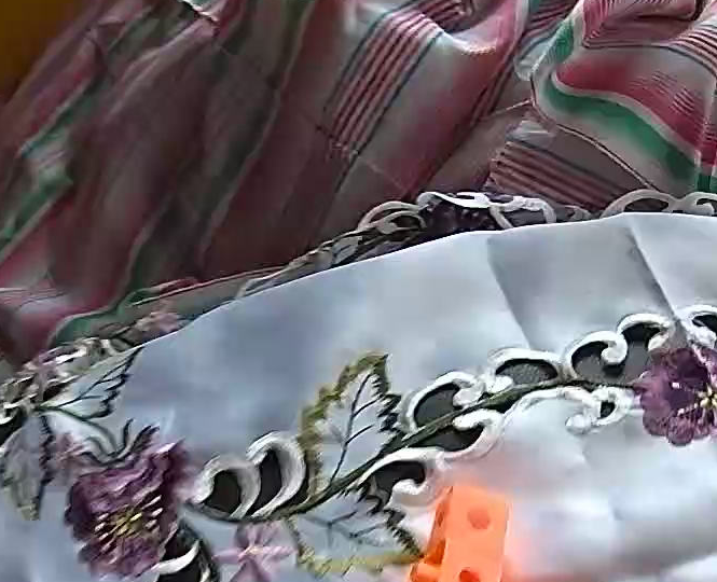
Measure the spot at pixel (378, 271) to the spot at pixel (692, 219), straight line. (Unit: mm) Around 147 millimetres.
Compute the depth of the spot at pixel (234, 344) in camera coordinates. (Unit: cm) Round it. Approximately 29 centimetres.
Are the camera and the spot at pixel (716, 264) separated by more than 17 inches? no
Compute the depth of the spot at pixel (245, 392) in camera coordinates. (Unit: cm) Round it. Depth: 27 centimetres.
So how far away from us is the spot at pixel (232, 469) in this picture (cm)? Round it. It's roughly 25 centimetres from the lens.
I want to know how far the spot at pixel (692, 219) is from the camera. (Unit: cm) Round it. The depth is 28 centimetres.
